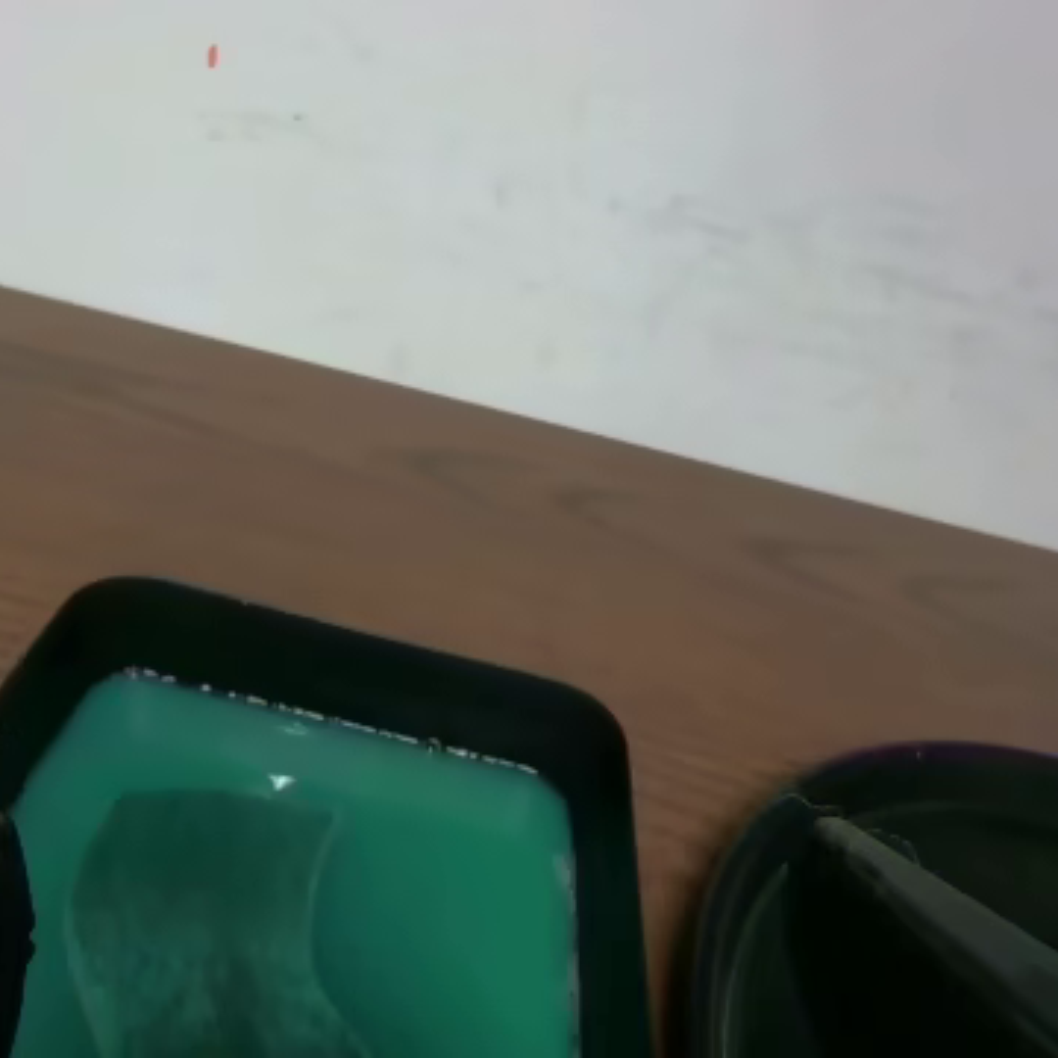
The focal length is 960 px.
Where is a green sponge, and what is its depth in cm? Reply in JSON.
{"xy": [198, 877], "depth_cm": 24.5}
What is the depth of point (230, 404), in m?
0.543
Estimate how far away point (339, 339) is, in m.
0.602
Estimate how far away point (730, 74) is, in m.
0.503
